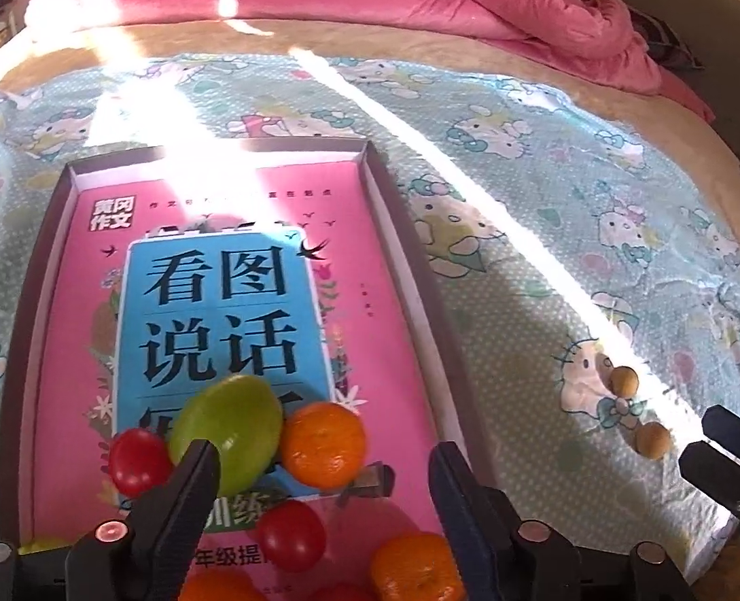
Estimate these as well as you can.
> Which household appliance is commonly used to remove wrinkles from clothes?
An iron
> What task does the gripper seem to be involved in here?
Picking up or sorting fruit
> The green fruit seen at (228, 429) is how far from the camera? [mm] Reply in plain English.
It's about 144 millimetres away.
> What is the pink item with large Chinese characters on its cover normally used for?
It is normally used for reading and for practising language skills.
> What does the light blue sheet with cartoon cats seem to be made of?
Fabric
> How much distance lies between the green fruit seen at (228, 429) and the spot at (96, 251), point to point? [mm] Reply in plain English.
Roughly 164 millimetres.
